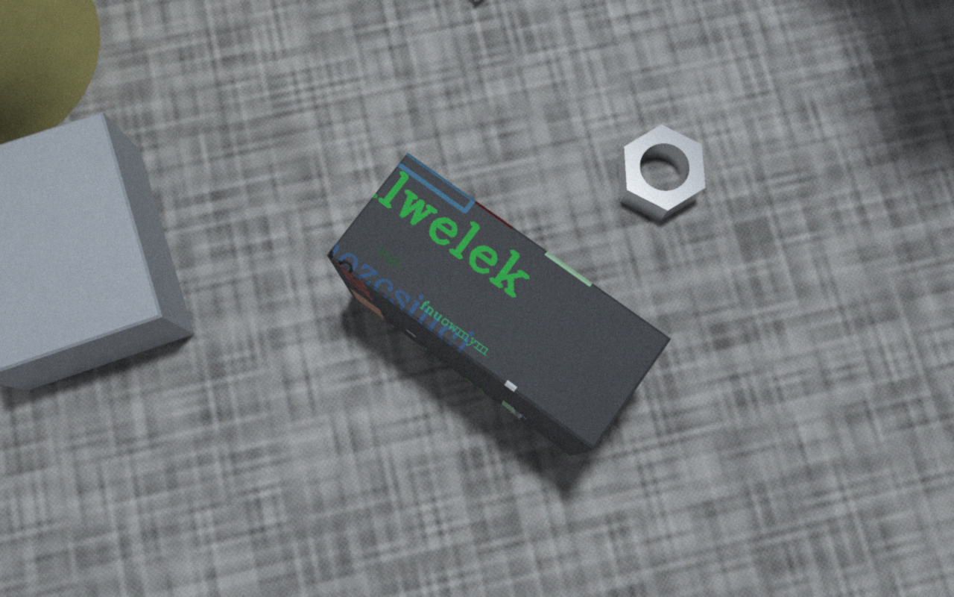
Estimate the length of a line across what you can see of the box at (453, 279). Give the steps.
True size ≈ 8.8 cm
Edges: (360, 213), (627, 402)
Apparent size = √((627 − 360)² + (402 − 213)²) = 327 px
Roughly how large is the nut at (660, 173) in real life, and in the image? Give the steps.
True size ≈ 2.9 cm
Edges: (621, 153), (700, 193)
Apparent size = √((700 − 621)² + (193 − 153)²) = 89 px
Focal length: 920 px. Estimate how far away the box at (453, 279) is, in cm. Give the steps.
Depth = focal length × true size ÷ apparent size = 920 × 8.8 ÷ 327 = 24.8 cm
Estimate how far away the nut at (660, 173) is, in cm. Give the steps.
Depth = focal length × true size ÷ apparent size = 920 × 2.9 ÷ 89 = 30.0 cm
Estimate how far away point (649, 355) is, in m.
0.246
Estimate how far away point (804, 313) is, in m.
0.307
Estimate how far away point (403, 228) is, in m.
0.252
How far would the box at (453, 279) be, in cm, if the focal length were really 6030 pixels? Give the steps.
Depth = focal length × true size ÷ apparent size = 6030 × 8.8 ÷ 327 = 162.3 cm
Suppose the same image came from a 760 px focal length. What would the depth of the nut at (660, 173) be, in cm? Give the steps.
Depth = focal length × true size ÷ apparent size = 760 × 2.9 ÷ 89 = 24.8 cm
